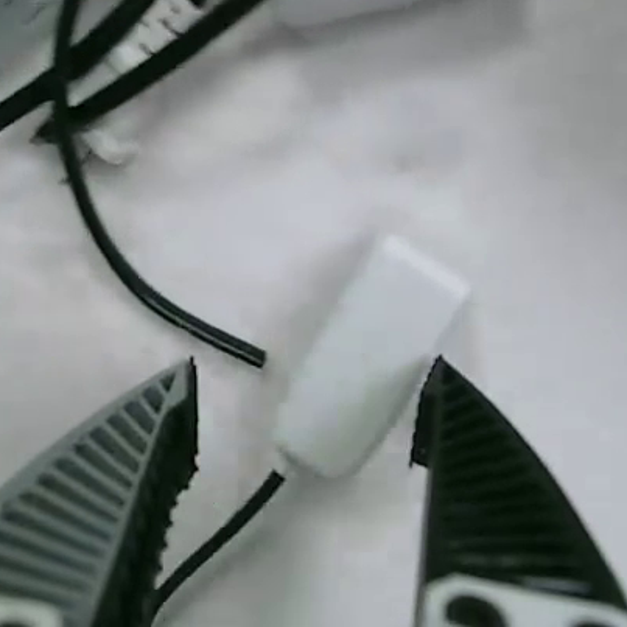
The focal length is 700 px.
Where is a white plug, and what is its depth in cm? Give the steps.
Location: (375, 339)
Opposite edges: (301, 465), (430, 258)
Apparent size = sqrt((430 - 301)^2 + (465 - 258)^2) = 244 px
Physical size ≈ 5.6 cm
Depth = focal length * physical size / apparent size = 700 * 5.6 / 244 = 16.1 cm
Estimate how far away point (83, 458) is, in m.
0.101
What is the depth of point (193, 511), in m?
0.176
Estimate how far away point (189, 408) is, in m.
0.120
